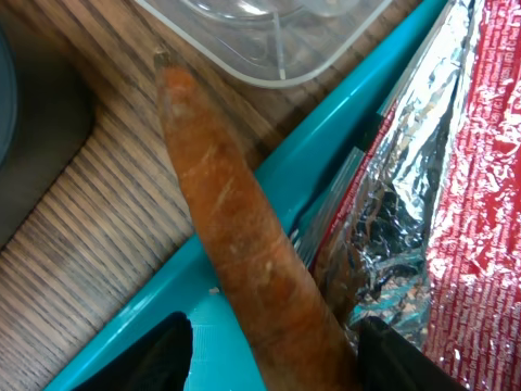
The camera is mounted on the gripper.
Input: aligned with the teal tray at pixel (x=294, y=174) within 5 cm?
[A] Yes
[B] No
Output: [A]
Input: How far away along the pointing direction is the teal tray from the gripper fingertips?
[A] 1.0 cm
[B] 2.1 cm
Output: [B]
